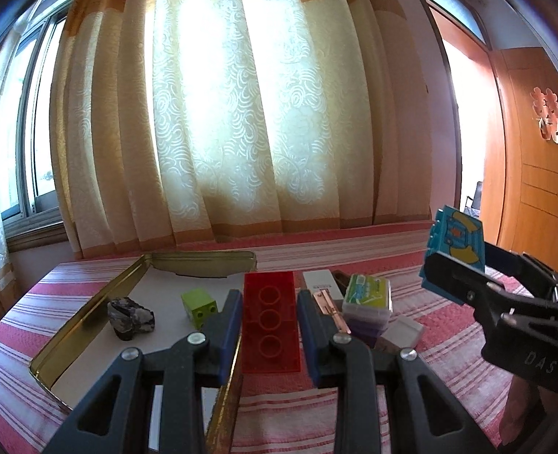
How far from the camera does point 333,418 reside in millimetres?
123

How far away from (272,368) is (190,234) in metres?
0.435

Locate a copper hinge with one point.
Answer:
(331,311)

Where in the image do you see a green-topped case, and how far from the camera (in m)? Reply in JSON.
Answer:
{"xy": [367, 301], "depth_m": 0.207}

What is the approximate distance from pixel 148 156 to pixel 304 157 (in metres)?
0.341

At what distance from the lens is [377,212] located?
57.8cm

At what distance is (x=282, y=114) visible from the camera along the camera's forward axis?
45.7 centimetres

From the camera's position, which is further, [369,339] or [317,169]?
[317,169]

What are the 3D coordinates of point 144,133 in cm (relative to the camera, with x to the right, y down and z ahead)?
(-27.8, -20.0, 37.7)

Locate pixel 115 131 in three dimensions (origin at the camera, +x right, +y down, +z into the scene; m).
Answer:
(-0.356, -0.218, 0.361)

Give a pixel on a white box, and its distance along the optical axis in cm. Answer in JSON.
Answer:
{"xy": [321, 282], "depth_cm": 28.4}

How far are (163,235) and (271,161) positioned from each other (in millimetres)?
296

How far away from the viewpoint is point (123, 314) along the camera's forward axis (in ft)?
0.622

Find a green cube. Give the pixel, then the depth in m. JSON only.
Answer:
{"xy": [199, 307], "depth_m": 0.220}

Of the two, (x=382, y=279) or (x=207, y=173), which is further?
(x=207, y=173)

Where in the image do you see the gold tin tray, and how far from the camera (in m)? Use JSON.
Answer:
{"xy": [90, 314], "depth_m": 0.182}

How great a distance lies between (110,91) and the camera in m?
0.320

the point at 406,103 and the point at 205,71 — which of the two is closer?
the point at 205,71

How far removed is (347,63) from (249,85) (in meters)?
0.262

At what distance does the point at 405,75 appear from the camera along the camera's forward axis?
1.474 ft

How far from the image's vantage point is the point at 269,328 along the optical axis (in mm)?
112

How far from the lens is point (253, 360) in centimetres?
10.1
